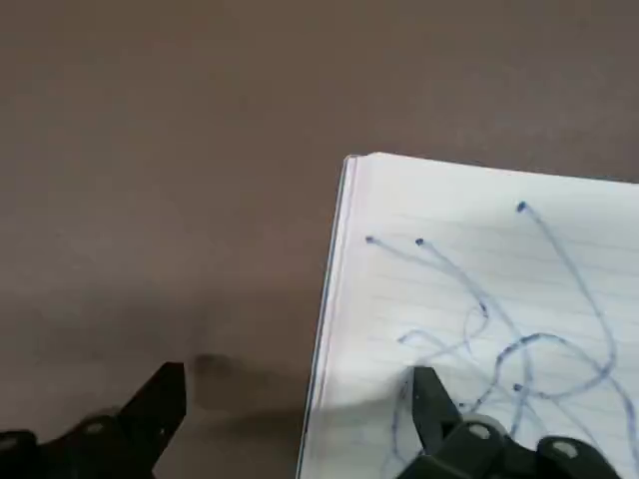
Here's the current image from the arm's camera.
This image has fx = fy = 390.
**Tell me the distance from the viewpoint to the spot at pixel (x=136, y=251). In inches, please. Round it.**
6 in

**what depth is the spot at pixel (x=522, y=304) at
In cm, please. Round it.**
14 cm

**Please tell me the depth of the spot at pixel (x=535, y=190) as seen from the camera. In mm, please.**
142 mm

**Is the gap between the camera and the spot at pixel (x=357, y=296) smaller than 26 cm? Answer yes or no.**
yes

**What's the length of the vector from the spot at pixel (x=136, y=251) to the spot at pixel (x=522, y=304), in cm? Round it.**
15 cm

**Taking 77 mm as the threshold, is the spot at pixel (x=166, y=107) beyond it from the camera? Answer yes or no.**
yes

